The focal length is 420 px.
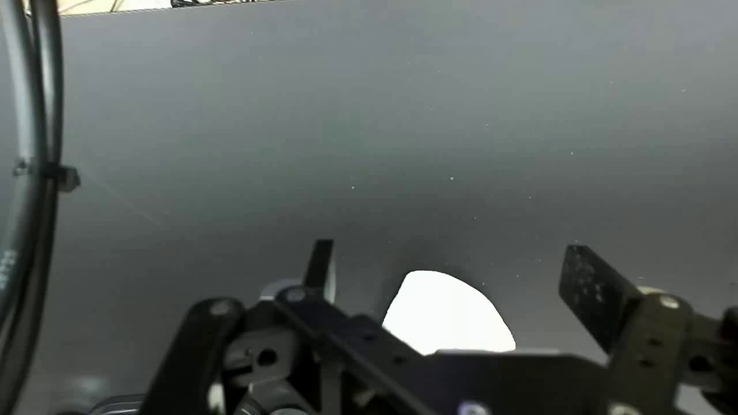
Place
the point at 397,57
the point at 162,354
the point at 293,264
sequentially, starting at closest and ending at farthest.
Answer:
the point at 397,57 → the point at 293,264 → the point at 162,354

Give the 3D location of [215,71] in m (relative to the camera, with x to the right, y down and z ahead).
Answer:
(-0.175, -0.156, 0.476)

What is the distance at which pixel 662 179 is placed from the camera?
51.8 cm

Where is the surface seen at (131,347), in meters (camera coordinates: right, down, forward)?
(-0.335, 0.192, 0.591)

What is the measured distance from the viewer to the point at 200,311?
0.346 ft

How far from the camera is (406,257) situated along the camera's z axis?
550mm

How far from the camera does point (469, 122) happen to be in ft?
1.626

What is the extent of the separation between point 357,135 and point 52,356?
0.531 meters

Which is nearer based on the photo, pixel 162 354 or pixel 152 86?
pixel 152 86

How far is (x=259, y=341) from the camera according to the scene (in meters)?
0.111

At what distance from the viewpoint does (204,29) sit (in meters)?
0.462

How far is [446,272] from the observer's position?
21.89 inches

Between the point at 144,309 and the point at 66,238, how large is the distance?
132 mm

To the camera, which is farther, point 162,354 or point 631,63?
point 162,354

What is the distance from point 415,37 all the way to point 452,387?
450 millimetres

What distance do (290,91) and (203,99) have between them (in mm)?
101

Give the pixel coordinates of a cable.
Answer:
(26, 104)

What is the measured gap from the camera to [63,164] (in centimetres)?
50.5
